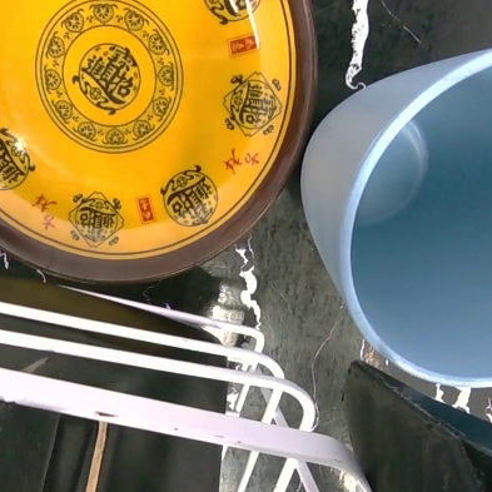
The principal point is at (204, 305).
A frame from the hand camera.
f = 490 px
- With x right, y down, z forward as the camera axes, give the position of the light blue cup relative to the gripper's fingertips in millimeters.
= [95, -67, 35]
